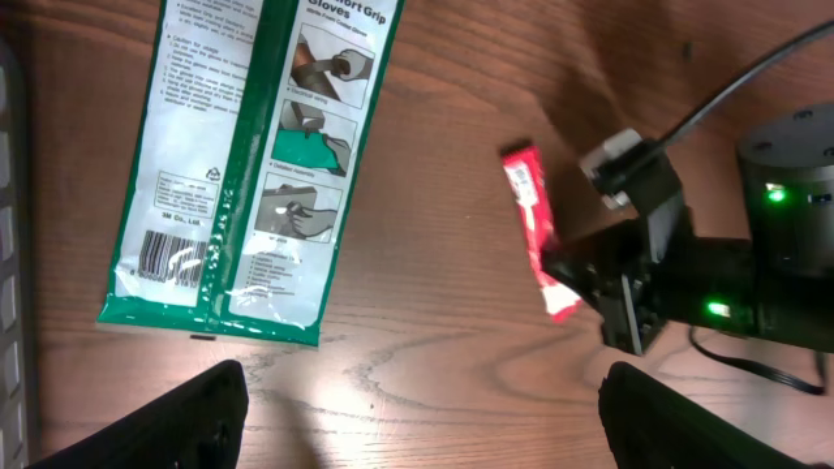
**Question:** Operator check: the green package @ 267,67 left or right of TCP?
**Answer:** Left

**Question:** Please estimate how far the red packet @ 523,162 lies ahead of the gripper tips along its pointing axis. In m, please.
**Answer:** 0.259 m

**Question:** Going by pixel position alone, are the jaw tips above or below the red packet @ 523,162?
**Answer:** Below

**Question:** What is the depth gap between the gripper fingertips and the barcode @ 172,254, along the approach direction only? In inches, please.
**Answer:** 6.3 in

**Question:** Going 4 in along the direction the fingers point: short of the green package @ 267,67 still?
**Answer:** Yes

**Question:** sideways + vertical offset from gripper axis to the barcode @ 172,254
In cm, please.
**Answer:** Left by 15.6 cm / down by 5.5 cm

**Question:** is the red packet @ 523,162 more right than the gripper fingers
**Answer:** Yes

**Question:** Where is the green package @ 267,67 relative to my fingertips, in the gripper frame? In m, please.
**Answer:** Left by 0.094 m / up by 0.051 m / forward by 0.207 m

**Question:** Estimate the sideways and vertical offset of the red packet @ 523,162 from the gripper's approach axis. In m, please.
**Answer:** Right by 0.082 m / down by 0.024 m

